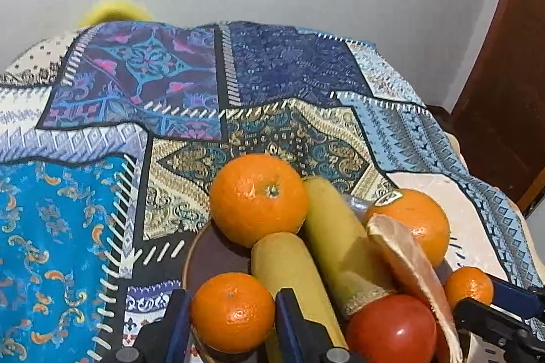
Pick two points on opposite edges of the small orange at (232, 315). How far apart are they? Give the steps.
Actual span ≈ 3.4 cm
Opposite edges: (232, 272), (232, 354)
Span in the image = 354 - 272 = 82 px
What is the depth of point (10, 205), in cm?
18.4
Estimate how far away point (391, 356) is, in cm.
11.4
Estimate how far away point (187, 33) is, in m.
0.39
